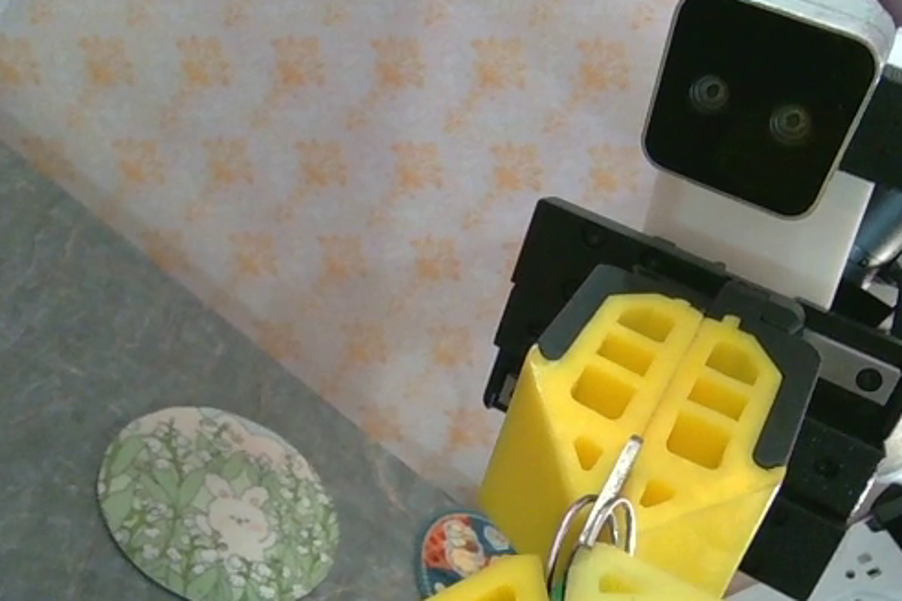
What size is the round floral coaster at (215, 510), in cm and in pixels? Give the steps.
Real size ≈ 17.7 cm
Opposite edges: (107, 454), (329, 565)
Size in the image = √((329 − 107)² + (565 − 454)²) = 248 px
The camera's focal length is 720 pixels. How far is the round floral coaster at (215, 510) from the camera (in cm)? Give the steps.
Distance from the camera = focal length × real size / size in the image = 720 × 17.7 / 248 = 51.4 cm
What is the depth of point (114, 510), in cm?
46.6
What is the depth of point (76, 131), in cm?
71.0
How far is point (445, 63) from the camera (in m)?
0.660
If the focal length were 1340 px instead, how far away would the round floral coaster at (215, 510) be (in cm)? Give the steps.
Distance from the camera = focal length × real size / size in the image = 1340 × 17.7 / 248 = 95.6 cm
